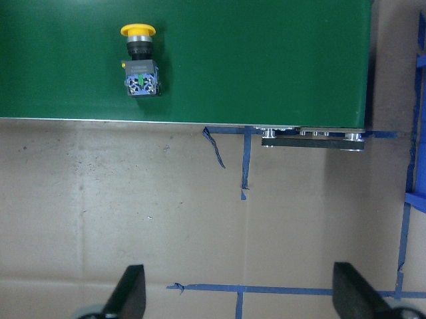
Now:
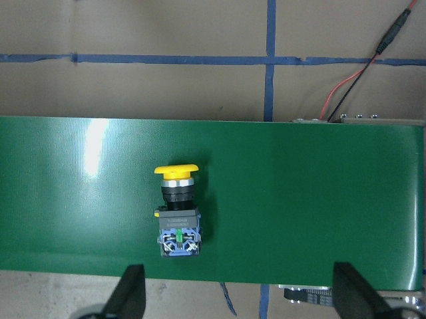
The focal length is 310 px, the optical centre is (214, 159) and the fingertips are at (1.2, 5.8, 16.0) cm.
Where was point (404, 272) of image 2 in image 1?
[350, 113]
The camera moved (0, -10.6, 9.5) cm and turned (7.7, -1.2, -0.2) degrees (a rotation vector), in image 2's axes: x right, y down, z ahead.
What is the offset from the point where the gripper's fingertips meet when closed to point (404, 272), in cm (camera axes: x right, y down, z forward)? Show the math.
Match in image 1: (350, 113)
Lens distortion: small
Corrected for the turn = (350, 113) rotated by (-7.7, 1.2, 0.2) degrees = (356, 155)
Shift in y = 155 − 272 = -117 px
Pixels from centre = 155 − 159 = -4 px
Depth = (focal length × move down − pixels from centre × move ahead) / shift = (310 × (-10.6) − (-4) × 9.5) / (-117) = (-3286 − (-38)) / (-117) = -3248 / (-117) = 27.8 cm
Right of the camera ≈ 17.2 cm
Down from the camera ≈ 10.3 cm
From the fingertips = (right, down, depth) − fingertips = (17.2, 10.3, 27.8) − (1.2, 5.8, 16.0) = (16.0, 4.5, 11.8) cm
Between the fingers? no
